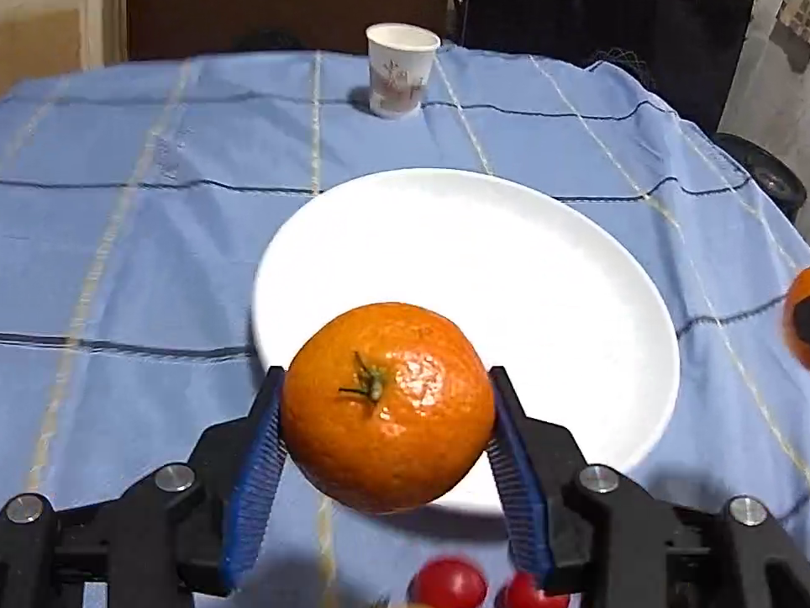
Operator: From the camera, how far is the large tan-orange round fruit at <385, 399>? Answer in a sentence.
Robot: It's about 9.1 centimetres away.
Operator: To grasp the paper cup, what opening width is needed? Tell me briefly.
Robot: About 6.0 centimetres across.
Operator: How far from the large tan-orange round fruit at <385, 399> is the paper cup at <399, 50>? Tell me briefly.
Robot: ~43.3 centimetres
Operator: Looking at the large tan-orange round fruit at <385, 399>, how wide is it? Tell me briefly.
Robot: Best guess: 4.2 centimetres.
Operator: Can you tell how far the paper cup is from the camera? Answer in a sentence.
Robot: It's 46.4 centimetres away.
